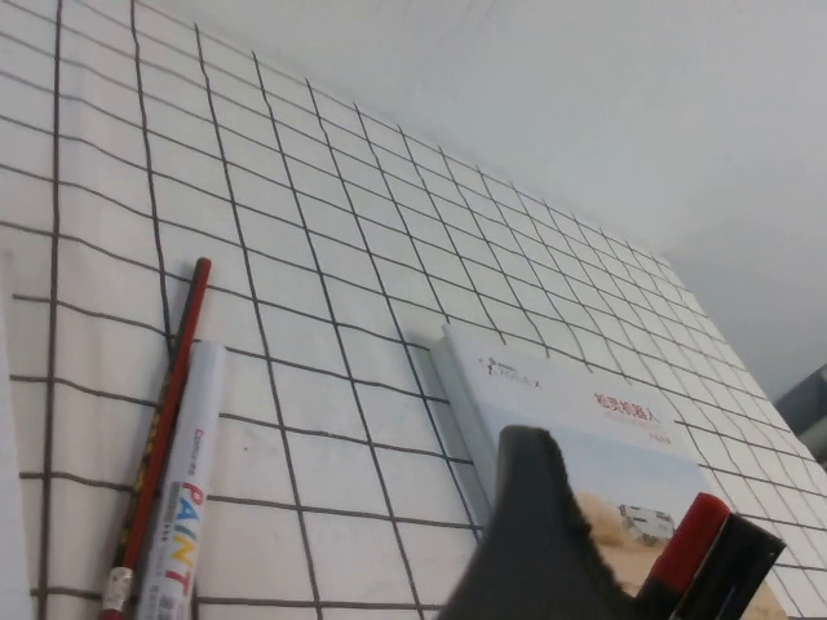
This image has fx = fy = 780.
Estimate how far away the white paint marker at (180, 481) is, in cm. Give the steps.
True size ~ 1.3 cm
Opposite edges: (165, 479), (206, 486)
Size in pixels = sqrt((206 - 165)**2 + (486 - 479)**2) = 42 px
Depth = focal length * true size / size in pixels = 780 * 1.3 / 42 = 24.1 cm
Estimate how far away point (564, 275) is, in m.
0.670
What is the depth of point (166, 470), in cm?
26.7
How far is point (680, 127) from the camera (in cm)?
79.2
